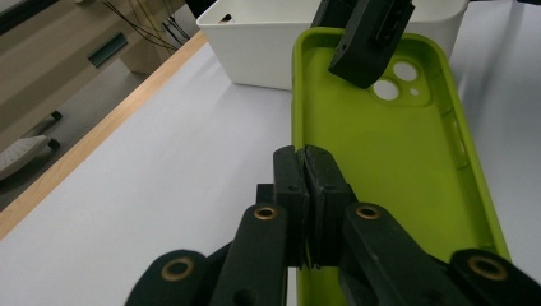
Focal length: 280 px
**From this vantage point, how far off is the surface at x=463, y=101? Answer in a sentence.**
Measured from the camera, the surface at x=463, y=101 is 0.261 m away.

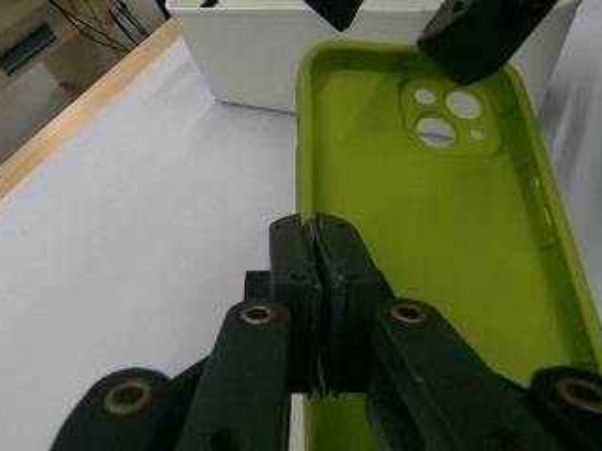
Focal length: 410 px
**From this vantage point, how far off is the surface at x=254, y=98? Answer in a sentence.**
Measured from the camera, the surface at x=254, y=98 is 0.345 m away.

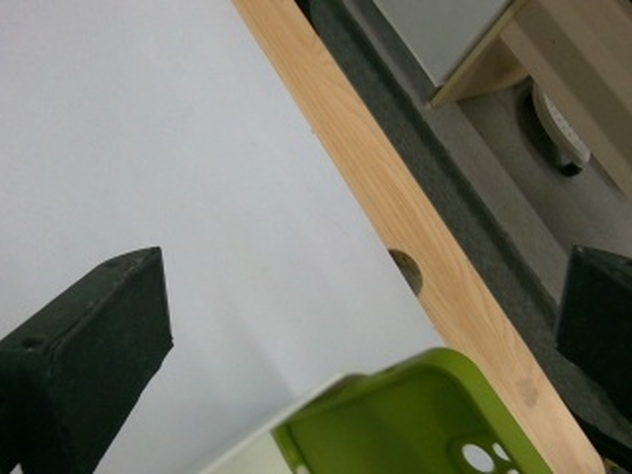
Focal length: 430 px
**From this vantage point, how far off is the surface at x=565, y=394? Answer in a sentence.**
Measured from the camera, the surface at x=565, y=394 is 1.197 m away.

